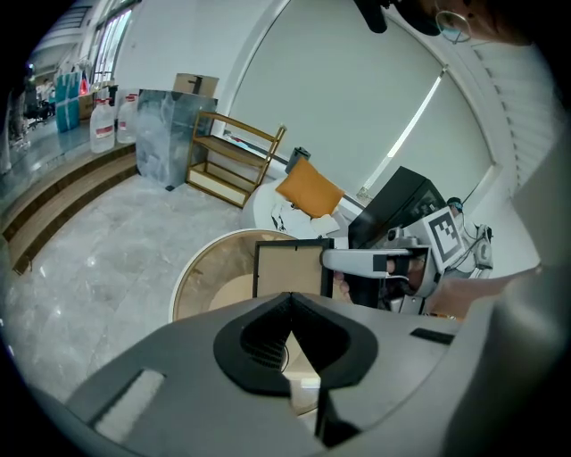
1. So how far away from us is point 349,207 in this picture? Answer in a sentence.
The distance from the camera to point 349,207 is 147.2 centimeters.
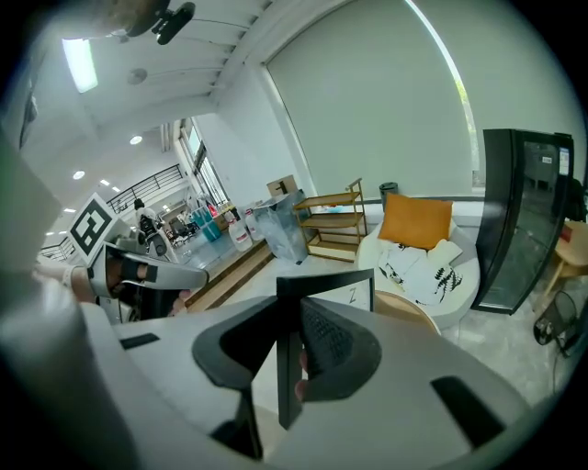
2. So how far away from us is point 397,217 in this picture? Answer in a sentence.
The distance from the camera to point 397,217 is 94.0 centimeters.
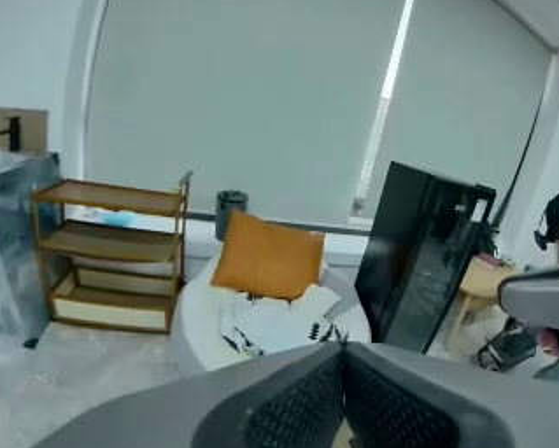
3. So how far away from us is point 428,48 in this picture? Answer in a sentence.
The distance from the camera to point 428,48 is 135.9 centimeters.
